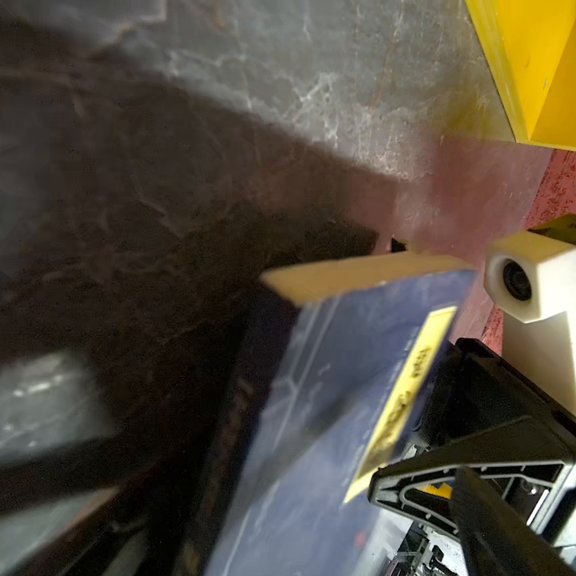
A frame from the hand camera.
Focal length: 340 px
Hey, can you tell whether the gripper is left or right of the yellow label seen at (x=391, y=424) in this picture?
left

To get to the yellow label, does the book need to travel up or down in the frame?
up

